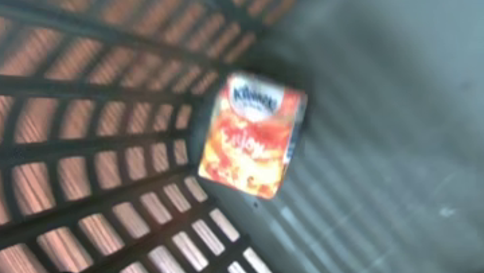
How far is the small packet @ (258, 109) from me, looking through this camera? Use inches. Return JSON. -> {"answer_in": 11}
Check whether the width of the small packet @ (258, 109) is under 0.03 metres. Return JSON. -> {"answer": false}
